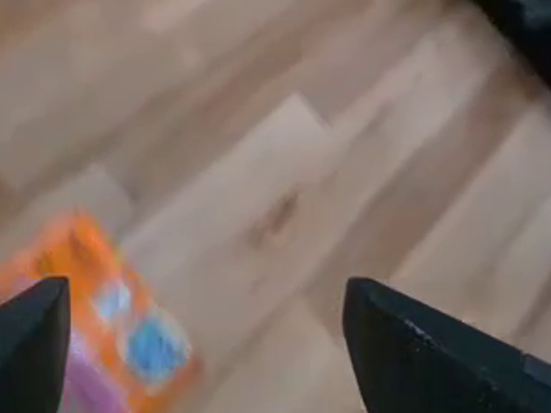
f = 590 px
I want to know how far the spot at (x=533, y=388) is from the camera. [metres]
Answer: about 0.072 metres
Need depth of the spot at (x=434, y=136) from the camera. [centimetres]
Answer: about 46.1 centimetres
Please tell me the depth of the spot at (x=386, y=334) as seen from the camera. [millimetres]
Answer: about 94 millimetres
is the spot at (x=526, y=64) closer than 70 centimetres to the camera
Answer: yes
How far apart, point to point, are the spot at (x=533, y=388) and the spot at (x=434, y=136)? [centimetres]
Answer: about 40.5 centimetres
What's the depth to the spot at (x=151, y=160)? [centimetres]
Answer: about 34.7 centimetres
